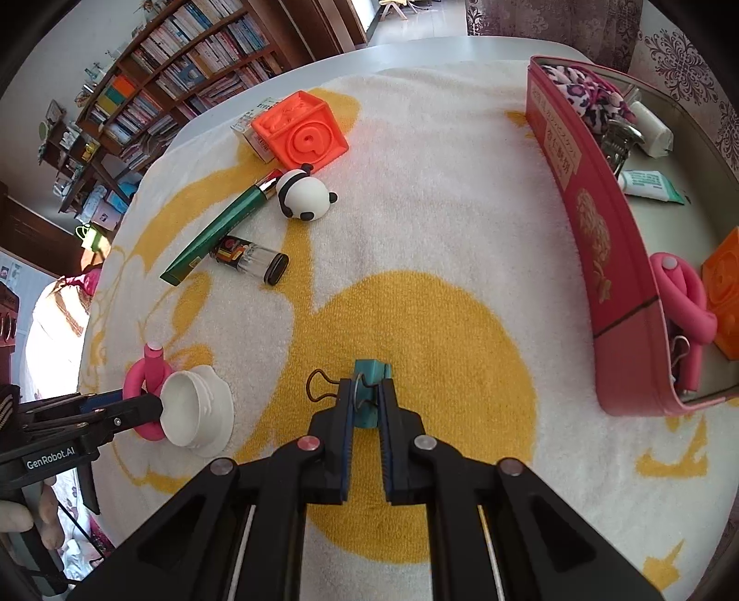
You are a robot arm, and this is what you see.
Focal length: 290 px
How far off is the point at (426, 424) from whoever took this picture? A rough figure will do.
Depth: 0.13m.
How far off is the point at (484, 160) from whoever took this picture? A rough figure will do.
Depth: 0.16m.
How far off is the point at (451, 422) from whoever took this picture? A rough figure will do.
Depth: 0.12m.
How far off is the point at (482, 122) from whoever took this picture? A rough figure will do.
Depth: 0.17m.
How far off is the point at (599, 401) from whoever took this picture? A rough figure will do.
Depth: 0.10m.
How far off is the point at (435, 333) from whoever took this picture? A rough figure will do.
Depth: 0.14m.
